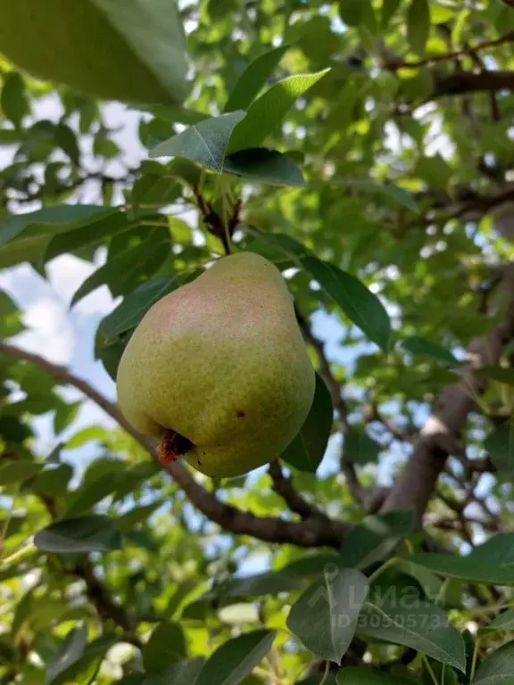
Ranking the point at <233, 418> and the green leaf near <331, 284> by depth, the farther comes out as the green leaf near <331, 284>.
The difference in camera distance, the point at <319, 413> minus the green pear near <220, 368>, is 0.079 m.
The real-world distance between the green leaf near <331, 284> and the green pear near <220, 368> is approximately 0.090 m.
Between the point at <168, 446> and the point at <269, 246>, the one more in the foreground is the point at <168, 446>.
The vector from the point at <319, 413> to the point at <233, 418> has a length of 0.086 m.
A straight line from the point at <269, 246> to the point at <168, 446> would be 0.119 m long.
